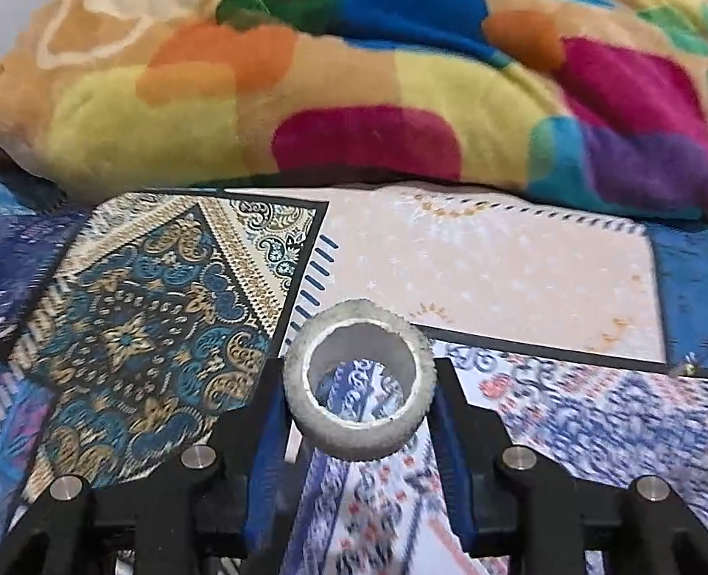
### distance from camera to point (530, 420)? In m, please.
Depth: 0.207 meters.

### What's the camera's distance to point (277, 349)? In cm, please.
It's about 23.6 centimeters away.

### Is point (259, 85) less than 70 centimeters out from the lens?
yes

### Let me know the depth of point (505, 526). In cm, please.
Depth: 6.5 centimeters.

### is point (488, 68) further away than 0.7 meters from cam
no

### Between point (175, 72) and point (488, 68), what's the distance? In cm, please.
Roughly 25.2 centimeters.

